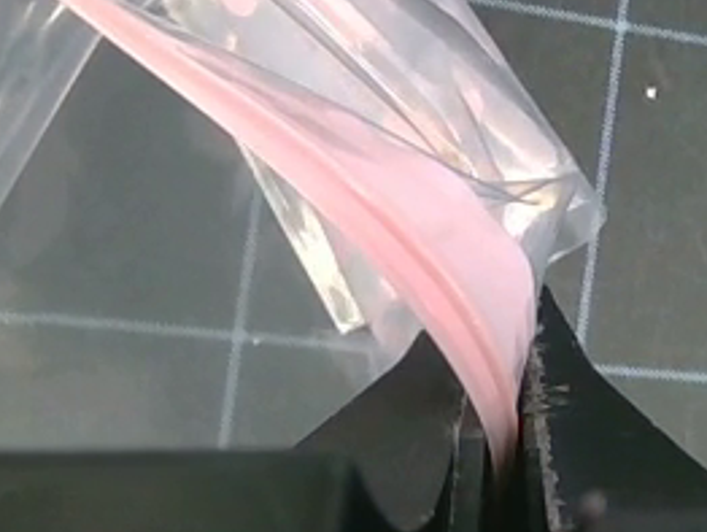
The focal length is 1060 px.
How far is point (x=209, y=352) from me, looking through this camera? 31.6 cm
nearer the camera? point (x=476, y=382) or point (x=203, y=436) point (x=476, y=382)
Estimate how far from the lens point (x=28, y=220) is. 30.6 cm
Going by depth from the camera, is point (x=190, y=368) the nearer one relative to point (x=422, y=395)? no
